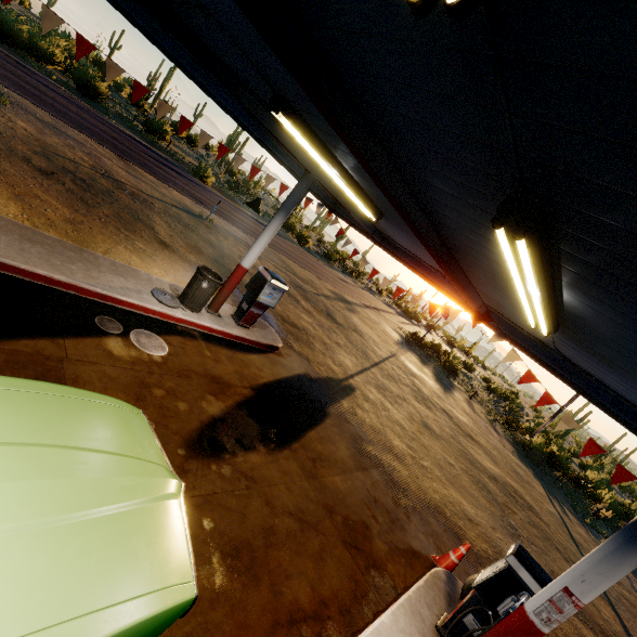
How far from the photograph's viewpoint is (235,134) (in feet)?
168

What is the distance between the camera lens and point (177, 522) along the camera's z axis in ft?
8.81

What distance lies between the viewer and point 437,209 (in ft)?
13.2

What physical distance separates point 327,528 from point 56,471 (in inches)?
160

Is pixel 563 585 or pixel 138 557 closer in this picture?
pixel 138 557

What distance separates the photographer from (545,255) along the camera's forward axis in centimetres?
278

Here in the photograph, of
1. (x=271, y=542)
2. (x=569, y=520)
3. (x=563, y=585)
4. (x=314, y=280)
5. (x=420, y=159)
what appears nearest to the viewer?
(x=420, y=159)

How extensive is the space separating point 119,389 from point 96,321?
1.50 m

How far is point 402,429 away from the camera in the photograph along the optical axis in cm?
1150

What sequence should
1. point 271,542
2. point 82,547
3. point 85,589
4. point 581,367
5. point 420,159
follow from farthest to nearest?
point 581,367 → point 271,542 → point 420,159 → point 82,547 → point 85,589

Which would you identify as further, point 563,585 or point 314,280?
point 314,280

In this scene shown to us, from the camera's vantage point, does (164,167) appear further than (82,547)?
Yes

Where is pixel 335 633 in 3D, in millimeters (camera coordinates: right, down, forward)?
(183, 3518, 3848)

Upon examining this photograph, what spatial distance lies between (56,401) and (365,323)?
21.4 m

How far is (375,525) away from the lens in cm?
605

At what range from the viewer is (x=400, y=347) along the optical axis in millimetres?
25344

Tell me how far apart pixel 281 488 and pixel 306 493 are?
546mm

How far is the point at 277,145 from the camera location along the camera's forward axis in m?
9.04

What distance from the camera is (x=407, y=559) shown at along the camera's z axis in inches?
232

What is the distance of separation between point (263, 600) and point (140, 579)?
2.06 metres

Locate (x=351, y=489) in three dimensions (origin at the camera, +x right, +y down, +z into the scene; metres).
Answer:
(0.61, 3.21, 6.51)

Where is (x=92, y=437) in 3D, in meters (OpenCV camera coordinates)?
(-1.77, 0.93, 2.66)

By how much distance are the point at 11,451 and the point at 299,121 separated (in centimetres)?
472
